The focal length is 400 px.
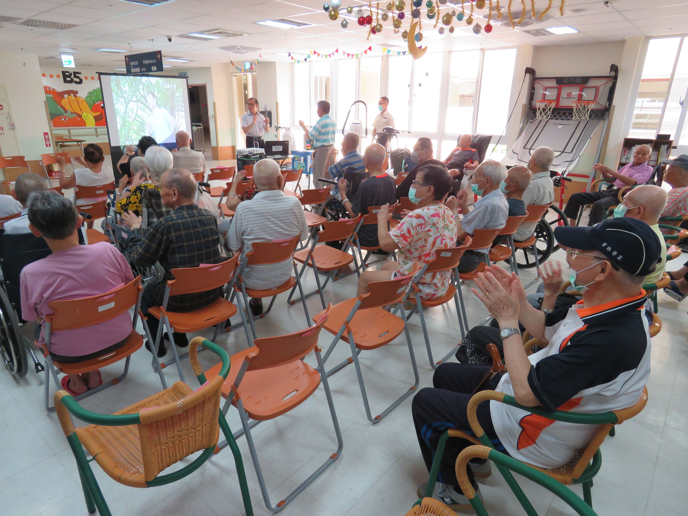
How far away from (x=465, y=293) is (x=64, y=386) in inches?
127

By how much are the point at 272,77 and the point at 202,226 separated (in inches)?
442

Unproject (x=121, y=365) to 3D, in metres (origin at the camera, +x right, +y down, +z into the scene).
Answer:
(-1.49, 0.72, 2.69)

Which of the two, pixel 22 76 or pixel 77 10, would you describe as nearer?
pixel 77 10

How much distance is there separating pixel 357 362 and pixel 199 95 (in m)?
16.5

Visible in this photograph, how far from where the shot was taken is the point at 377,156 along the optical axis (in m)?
3.80

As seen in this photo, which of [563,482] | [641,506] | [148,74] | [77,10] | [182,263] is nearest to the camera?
[563,482]

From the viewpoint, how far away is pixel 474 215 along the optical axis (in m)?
3.30

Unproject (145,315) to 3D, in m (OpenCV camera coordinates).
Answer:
(-1.29, 0.37, 2.60)

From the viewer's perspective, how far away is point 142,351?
9.48 ft

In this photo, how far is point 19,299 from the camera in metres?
2.51

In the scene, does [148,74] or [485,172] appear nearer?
[485,172]

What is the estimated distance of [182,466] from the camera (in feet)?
6.47

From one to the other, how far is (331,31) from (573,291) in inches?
259

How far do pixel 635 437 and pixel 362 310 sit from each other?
5.40 feet

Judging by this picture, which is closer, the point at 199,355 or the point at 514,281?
the point at 514,281

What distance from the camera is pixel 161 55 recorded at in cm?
738

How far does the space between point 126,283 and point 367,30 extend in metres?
6.35

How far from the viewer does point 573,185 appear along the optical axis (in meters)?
8.12

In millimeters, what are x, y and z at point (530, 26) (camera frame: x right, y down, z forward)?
(2830, -3519, 6086)

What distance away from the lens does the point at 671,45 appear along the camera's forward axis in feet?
23.0

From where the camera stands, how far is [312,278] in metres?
4.19

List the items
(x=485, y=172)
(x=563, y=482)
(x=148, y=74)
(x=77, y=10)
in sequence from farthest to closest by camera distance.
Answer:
(x=148, y=74) > (x=77, y=10) > (x=485, y=172) > (x=563, y=482)
